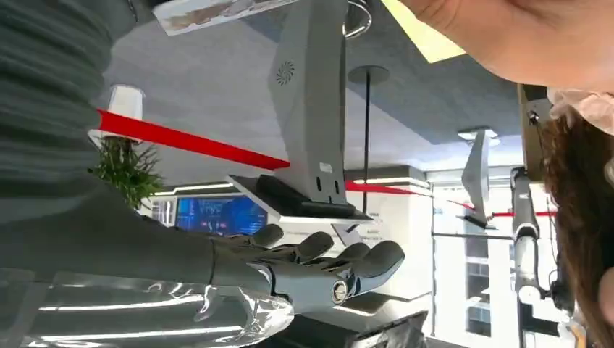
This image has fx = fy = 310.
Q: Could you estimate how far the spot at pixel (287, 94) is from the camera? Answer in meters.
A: 1.122 meters or so.
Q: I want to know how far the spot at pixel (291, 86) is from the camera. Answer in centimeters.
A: I'd estimate 111.4 centimeters.
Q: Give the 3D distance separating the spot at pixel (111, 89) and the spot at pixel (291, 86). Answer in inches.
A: Approximately 86.9 inches.
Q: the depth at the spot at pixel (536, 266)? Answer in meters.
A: I'd estimate 1.453 meters.
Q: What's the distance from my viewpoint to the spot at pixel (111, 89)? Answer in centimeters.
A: It's roughly 259.6 centimeters from the lens.
